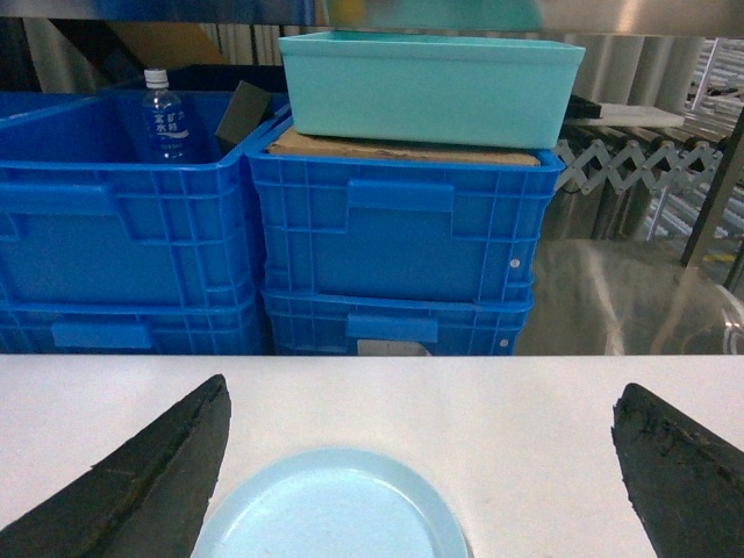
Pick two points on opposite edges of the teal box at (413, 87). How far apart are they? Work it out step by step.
True size ≈ 30.0 cm
Opposite edges: (286, 79), (570, 97)
Apparent size = √((570 - 286)² + (97 - 79)²) = 285 px
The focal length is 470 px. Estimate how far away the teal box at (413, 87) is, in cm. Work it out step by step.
Depth = focal length · true size / apparent size = 470 · 30.0 / 285 = 49.5 cm
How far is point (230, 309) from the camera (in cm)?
49.3
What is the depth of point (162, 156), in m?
0.73
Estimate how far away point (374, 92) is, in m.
0.49
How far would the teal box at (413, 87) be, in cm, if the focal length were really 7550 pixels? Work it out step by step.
Depth = focal length · true size / apparent size = 7550 · 30.0 / 285 = 794.7 cm
